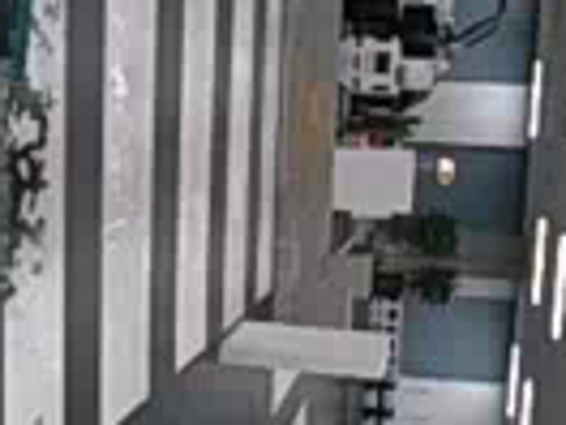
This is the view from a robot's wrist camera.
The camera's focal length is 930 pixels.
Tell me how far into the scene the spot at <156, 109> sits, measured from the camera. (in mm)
3680
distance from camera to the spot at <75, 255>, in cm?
294.4
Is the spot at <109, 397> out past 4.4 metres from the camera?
no
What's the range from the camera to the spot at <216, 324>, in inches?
193.5
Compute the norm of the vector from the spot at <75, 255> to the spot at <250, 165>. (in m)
2.678
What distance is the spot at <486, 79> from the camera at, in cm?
1337.0
